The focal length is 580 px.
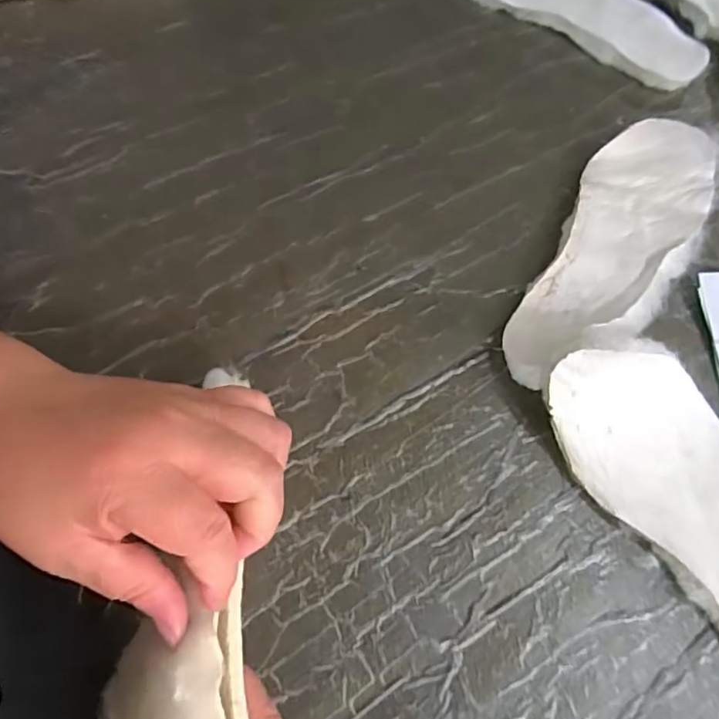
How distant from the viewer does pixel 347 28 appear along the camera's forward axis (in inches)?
20.35

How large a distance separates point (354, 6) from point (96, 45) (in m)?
0.230

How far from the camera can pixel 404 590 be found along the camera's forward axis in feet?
1.065

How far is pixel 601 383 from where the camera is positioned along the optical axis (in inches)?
13.59

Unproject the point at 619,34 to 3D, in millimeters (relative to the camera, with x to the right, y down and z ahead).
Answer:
(239, -299, 511)

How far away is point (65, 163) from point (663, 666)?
0.509m

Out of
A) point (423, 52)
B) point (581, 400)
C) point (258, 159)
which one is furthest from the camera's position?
point (423, 52)

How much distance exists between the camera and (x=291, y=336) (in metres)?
0.389

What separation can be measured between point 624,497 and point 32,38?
1.897ft

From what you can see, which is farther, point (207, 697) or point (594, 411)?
point (594, 411)

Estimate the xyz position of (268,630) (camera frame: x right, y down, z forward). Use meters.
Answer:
(-0.047, 0.142, 0.314)

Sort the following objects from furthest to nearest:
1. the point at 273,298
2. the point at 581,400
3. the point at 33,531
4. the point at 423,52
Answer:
1. the point at 423,52
2. the point at 273,298
3. the point at 581,400
4. the point at 33,531

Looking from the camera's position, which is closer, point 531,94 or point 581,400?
point 581,400

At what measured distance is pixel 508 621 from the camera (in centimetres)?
32.0

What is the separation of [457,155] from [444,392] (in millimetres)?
206

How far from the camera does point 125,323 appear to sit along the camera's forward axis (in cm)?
38.9

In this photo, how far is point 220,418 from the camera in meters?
0.240

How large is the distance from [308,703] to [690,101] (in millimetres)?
540

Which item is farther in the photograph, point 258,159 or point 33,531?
point 258,159

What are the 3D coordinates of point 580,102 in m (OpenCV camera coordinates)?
(0.192, -0.223, 0.487)

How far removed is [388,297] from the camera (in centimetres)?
40.3

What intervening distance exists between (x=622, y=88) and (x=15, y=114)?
507 millimetres

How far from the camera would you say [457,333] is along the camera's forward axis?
393 mm
